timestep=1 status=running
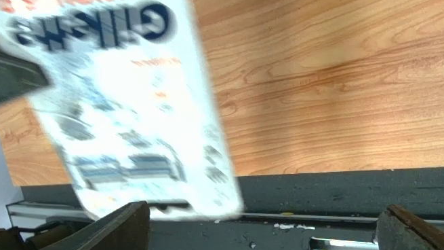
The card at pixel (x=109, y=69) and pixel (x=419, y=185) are 7.5 in apart.
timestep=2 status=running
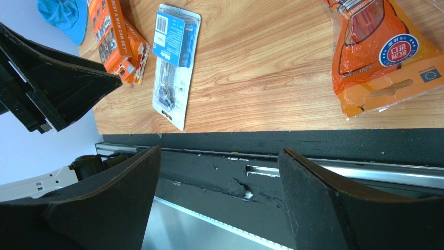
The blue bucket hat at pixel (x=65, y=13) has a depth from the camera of 25.8 in.
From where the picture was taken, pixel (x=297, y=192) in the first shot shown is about 12.9 in away.
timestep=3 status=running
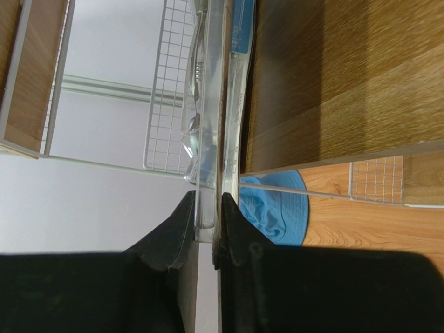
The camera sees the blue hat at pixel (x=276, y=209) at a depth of 23.8 in.
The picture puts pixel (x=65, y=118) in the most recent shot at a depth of 28.6 in.
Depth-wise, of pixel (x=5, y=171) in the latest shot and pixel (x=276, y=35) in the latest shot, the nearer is pixel (x=276, y=35) in the latest shot.
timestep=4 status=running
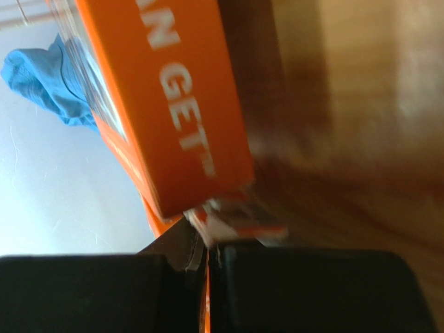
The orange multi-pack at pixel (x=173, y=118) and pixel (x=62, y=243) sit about 26.1 in from each other.
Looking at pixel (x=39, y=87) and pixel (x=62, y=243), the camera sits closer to pixel (x=39, y=87).
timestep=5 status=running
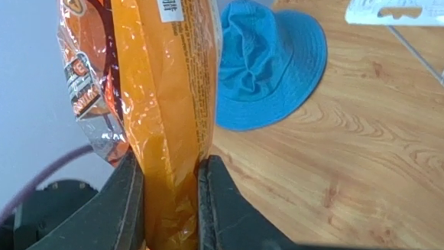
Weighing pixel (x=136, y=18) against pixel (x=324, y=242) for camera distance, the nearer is pixel (x=136, y=18).
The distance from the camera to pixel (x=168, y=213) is 5.0 in.
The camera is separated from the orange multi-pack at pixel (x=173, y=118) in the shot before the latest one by 2.6 in.
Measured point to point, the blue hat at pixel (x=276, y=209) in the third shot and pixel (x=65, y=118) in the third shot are 21.7 in apart.
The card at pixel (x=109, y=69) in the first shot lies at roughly 8.8 in from the camera.
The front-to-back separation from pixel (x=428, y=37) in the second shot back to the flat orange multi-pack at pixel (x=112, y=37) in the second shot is 10.1 in.
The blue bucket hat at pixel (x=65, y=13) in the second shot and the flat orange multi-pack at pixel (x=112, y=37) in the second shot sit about 15.0 in from each other.
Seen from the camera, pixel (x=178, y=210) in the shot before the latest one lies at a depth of 2.9 in.
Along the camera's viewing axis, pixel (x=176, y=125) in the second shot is 16.6 in out.
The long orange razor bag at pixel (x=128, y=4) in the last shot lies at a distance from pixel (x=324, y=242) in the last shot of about 22.1 in.
